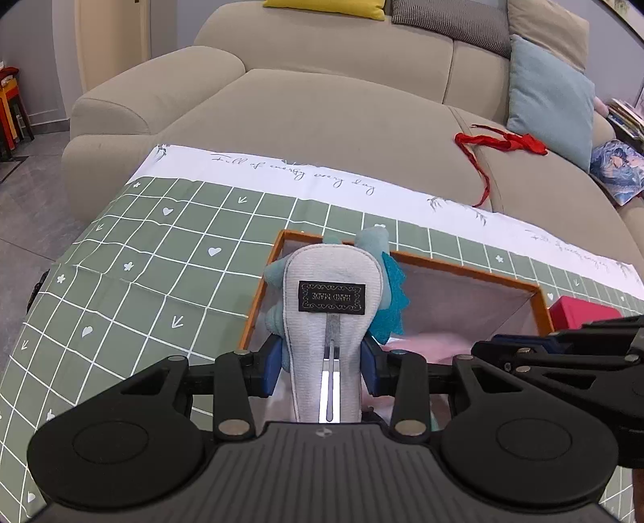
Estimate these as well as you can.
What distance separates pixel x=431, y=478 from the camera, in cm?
about 4.5cm
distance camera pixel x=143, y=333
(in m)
about 0.250m
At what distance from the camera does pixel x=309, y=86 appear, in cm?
about 75.7cm
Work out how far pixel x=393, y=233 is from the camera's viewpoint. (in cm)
about 38.9cm
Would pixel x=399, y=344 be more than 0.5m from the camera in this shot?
nope
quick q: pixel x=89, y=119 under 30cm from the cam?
nope
